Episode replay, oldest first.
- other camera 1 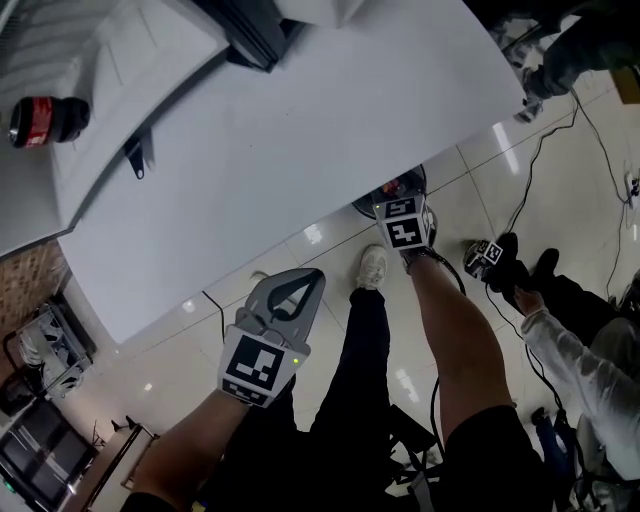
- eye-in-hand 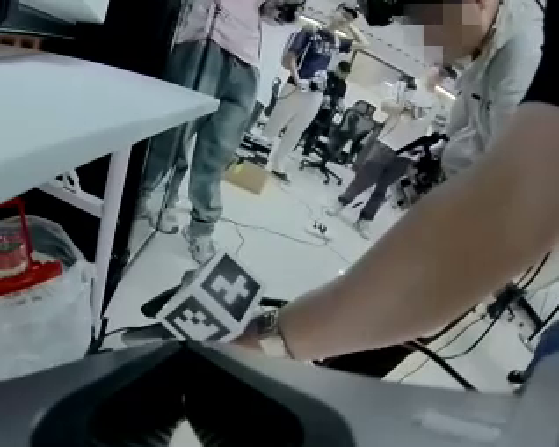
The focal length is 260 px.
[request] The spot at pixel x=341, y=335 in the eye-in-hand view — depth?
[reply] The distance between the lens and the spot at pixel x=341, y=335 in the eye-in-hand view is 0.253 meters.
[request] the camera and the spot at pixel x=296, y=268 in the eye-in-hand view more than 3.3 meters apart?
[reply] no
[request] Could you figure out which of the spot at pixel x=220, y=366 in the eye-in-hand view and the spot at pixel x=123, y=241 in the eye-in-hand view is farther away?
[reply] Of the pair the spot at pixel x=220, y=366 in the eye-in-hand view and the spot at pixel x=123, y=241 in the eye-in-hand view, the one farther out is the spot at pixel x=123, y=241 in the eye-in-hand view.
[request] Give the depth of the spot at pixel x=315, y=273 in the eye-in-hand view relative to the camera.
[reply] Relative to the camera, the spot at pixel x=315, y=273 in the eye-in-hand view sits at a depth of 1.674 meters.
